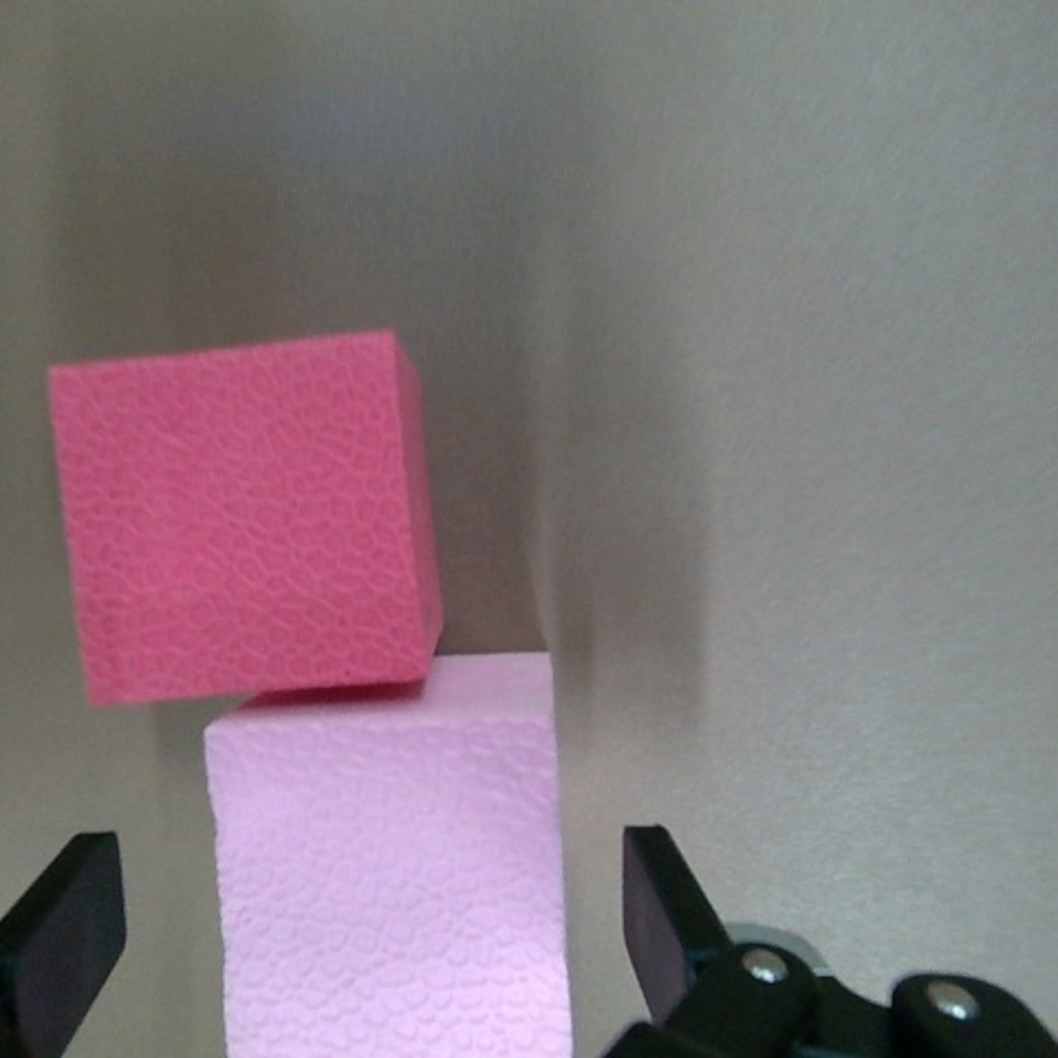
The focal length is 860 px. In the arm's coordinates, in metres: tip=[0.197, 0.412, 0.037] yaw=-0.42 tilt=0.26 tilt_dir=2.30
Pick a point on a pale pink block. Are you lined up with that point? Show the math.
Pale pink block: at (389, 884)
Going straight down, the gripper lands at: (374, 843)
Error right in the picture ≈ 0.009 m
Error up in the picture ≈ 0.002 m
Picture right, in the arm's axes = (cos(yaw), sin(yaw)) = (cos(-0.42), sin(-0.42)) = (0.913, -0.408)
Picture up, in the arm's axes = (-sin(yaw), cos(yaw)) = (0.408, 0.913)
Move = error right × picture right + error up × picture up = 0.009 × (0.913, -0.408) + 0.002 × (0.408, 0.913) = (0.009, -0.002) m
Goal = tip + move = (0.197, 0.412) + (0.009, -0.002) = (0.206, 0.410) m
Length of the move = √(0.009² + (-0.002)²) = 0.009 m
Lined up (within 0.02 m)? 0.009 < 0.02, so yes
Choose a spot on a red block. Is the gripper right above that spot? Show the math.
Red block: at (247, 514)
Going straight down, the gripper lands at: (374, 843)
Error right in the picture ≈ -0.015 m
Error up in the picture ≈ 0.063 m
Picture right, in the arm's axes = (cos(yaw), sin(yaw)) = (cos(-0.42), sin(-0.42)) = (0.913, -0.408)
Picture up, in the arm's axes = (-sin(yaw), cos(yaw)) = (0.408, 0.913)
Move = error right × picture right + error up × picture up = -0.015 × (0.913, -0.408) + 0.063 × (0.408, 0.913) = (0.012, 0.064) m
Goal = tip + move = (0.197, 0.412) + (0.012, 0.064) = (0.209, 0.476) m
Length of the move = √(0.012² + 0.064²) = 0.065 m
Lined up (within 0.02 m)? 0.065 ≥ 0.02, so no
